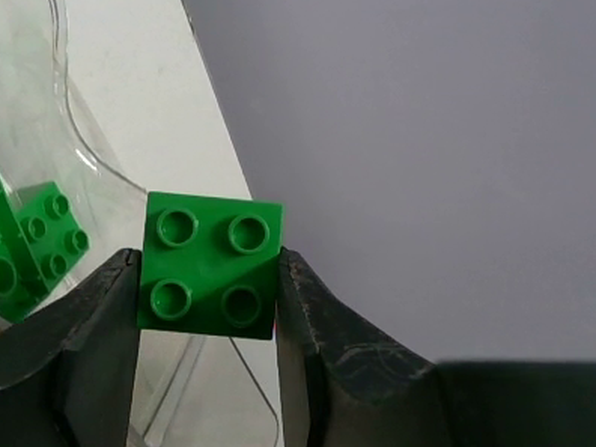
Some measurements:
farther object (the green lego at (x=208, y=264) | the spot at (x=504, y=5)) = spot at (x=504, y=5)
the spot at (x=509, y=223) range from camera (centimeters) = 42.6
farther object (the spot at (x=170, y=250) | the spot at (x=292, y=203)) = spot at (x=292, y=203)
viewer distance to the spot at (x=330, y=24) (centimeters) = 39.6
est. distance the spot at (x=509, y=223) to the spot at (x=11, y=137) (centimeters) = 33.1
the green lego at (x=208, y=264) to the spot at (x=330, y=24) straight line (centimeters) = 30.1
